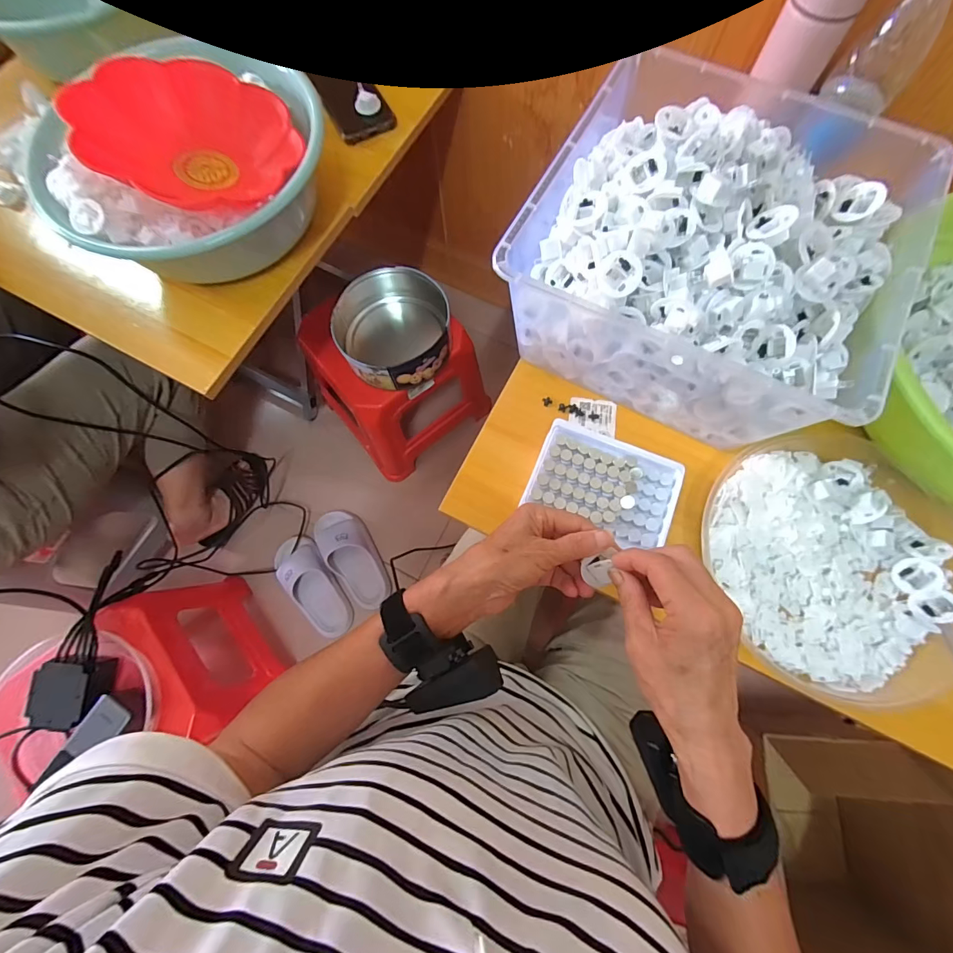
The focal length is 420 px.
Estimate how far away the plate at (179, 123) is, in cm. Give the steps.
Opposite edges: (65, 85), (283, 185)
True size: about 25.4 cm
Apparent size = sqrt((283 - 65)^2 + (185 - 85)^2) = 240 px
Distance from the camera = focal length * true size / apparent size = 420 * 25.4 / 240 = 44.5 cm
